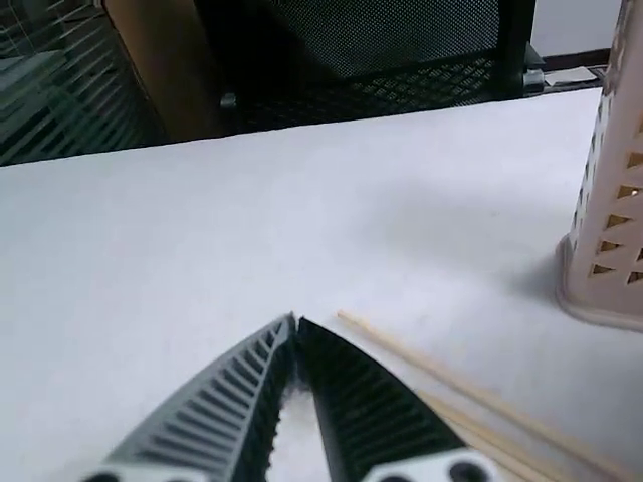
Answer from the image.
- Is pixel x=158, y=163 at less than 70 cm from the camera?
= yes
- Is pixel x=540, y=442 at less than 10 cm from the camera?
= no
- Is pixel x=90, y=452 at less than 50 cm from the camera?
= yes
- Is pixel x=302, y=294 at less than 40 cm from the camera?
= yes
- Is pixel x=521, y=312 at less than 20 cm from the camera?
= no
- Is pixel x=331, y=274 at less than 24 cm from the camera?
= no
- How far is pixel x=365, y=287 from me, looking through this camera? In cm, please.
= 28.8
